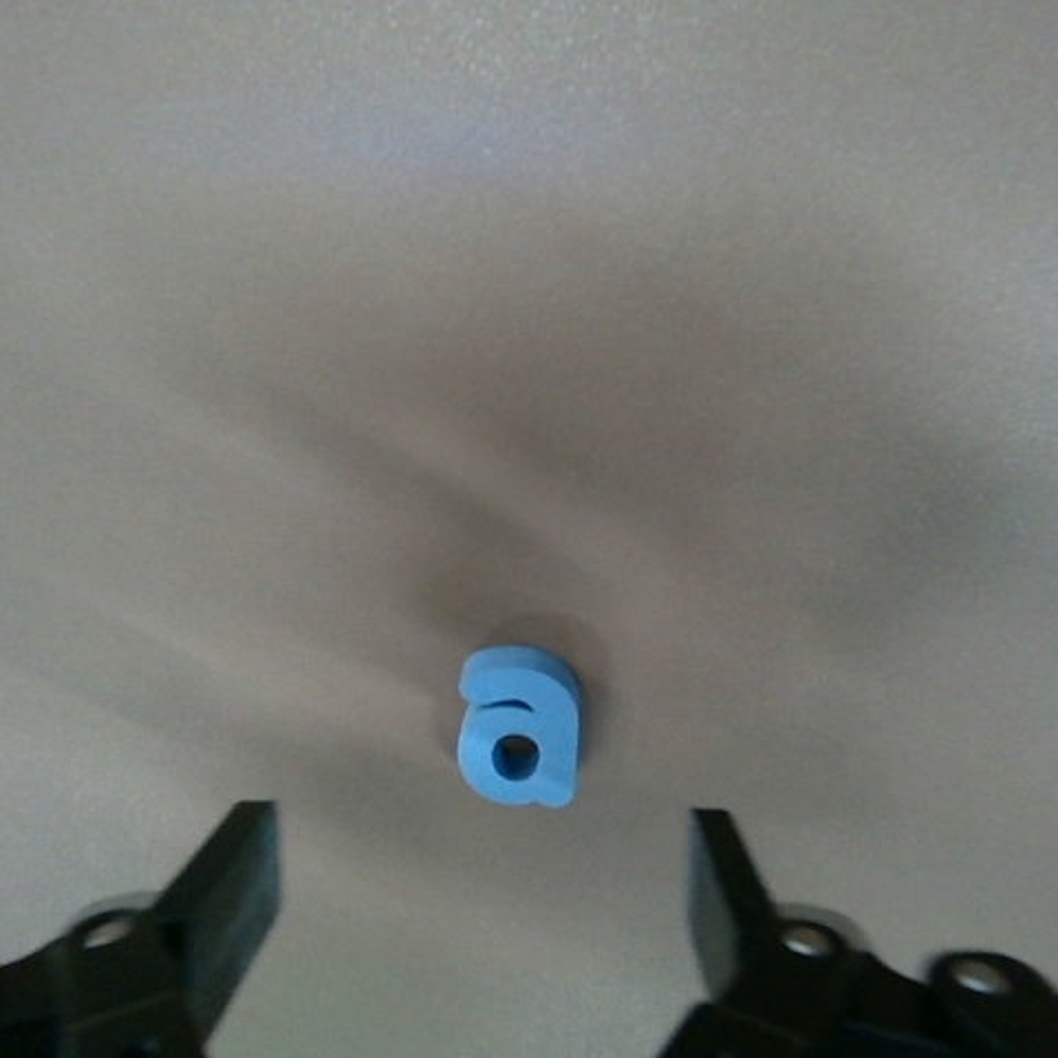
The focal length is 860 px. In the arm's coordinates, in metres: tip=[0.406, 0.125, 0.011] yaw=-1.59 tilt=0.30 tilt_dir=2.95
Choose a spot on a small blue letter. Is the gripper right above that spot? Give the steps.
Small blue letter: pixel (523, 730)
Where the gripper would land: (489, 813)
Offset right in the image ≈ 0.008 m
Offset up in the image ≈ 0.021 m
Image right, in the arm's axes = (cos(yaw), sin(yaw)) = (cos(-1.59), sin(-1.59)) = (-0.019, -1.000)
Image up, in the arm's axes = (-sin(yaw), cos(yaw)) = (1.000, -0.019)
Move = offset right × image right + offset up × image up = 0.008 × (-0.019, -1.000) + 0.021 × (1.000, -0.019) = (0.021, -0.008) m
Target = tip + move = (0.406, 0.125) + (0.021, -0.008) = (0.427, 0.117) m
Distance to move = √(0.021² + (-0.008)²) = 0.022 m
Lined up (within 0.02 m)? 0.022 ≥ 0.02, so no
